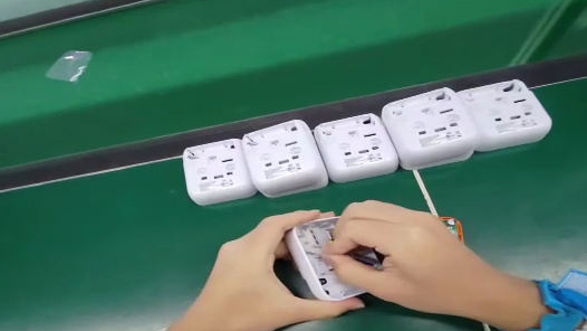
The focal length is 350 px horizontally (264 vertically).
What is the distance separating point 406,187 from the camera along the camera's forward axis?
327 mm

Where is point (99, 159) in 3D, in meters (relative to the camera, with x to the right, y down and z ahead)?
(-0.207, -0.008, 0.385)

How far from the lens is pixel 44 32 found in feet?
1.820

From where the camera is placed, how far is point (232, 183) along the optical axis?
32.3 cm

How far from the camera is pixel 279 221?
9.53 inches

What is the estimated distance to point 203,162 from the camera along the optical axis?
13.56 inches

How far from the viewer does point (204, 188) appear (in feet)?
1.065

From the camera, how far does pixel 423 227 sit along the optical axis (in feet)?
0.675

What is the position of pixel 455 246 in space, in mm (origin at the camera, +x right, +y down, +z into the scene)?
(100, 64, 207)

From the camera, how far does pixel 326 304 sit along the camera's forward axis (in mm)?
224

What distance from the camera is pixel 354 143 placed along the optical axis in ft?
1.091

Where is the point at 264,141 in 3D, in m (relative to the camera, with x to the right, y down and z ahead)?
(-0.026, -0.027, 0.334)
